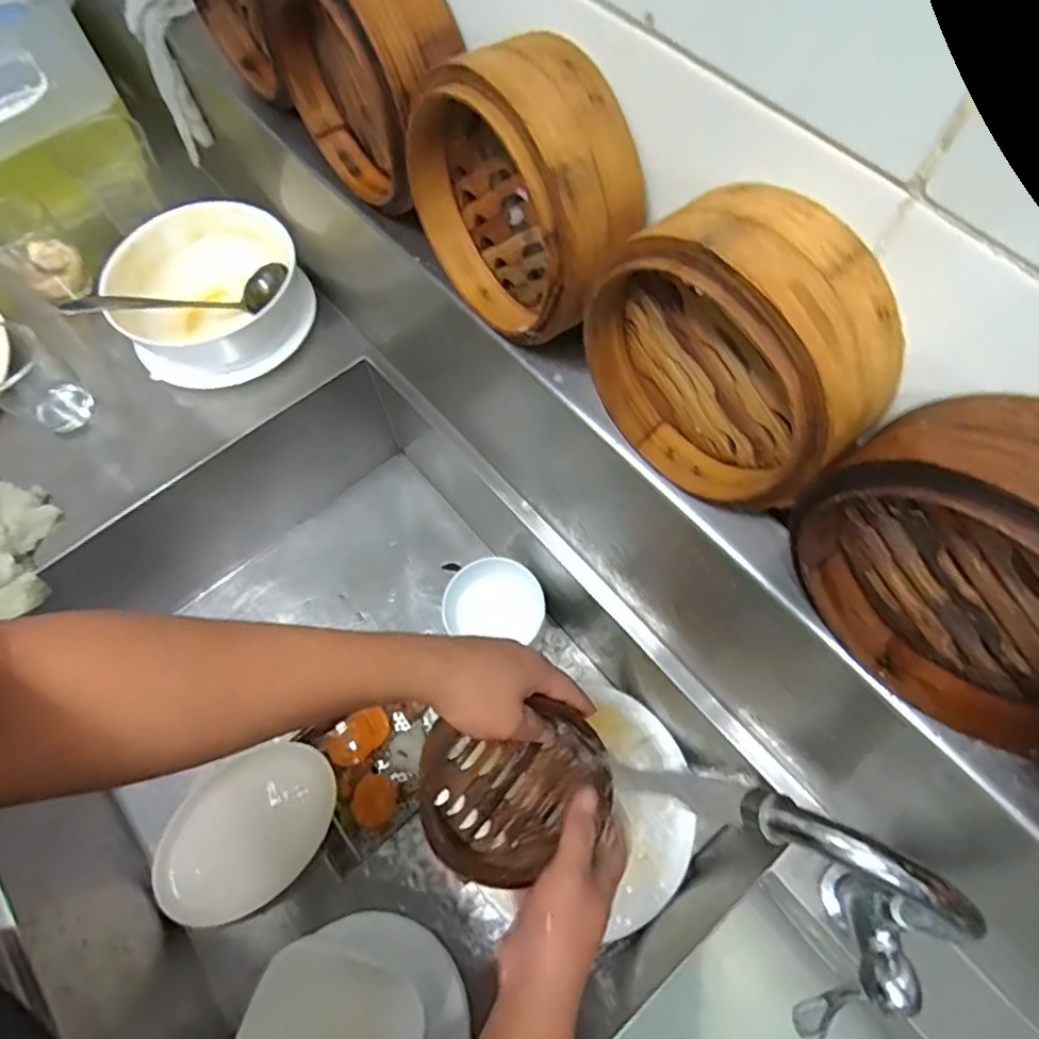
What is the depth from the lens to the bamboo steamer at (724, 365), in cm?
30.7
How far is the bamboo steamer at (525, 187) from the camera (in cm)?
35.3
